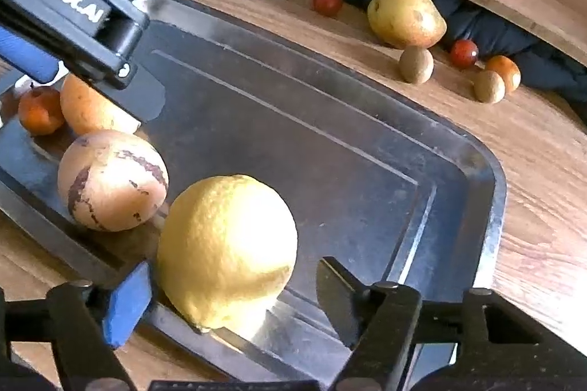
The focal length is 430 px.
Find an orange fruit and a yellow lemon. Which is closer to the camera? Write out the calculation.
Orange fruit: pixel (87, 111), depth ≈ 20.9 cm
Yellow lemon: pixel (230, 239), depth ≈ 15.2 cm
Compare the depths: 15.2 < 20.9
Closer: yellow lemon
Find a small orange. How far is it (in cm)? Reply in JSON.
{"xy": [500, 64], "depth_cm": 29.8}
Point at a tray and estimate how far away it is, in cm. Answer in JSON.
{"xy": [386, 188], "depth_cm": 23.6}
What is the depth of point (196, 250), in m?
0.151
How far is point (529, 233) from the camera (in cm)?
22.4
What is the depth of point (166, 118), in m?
0.254
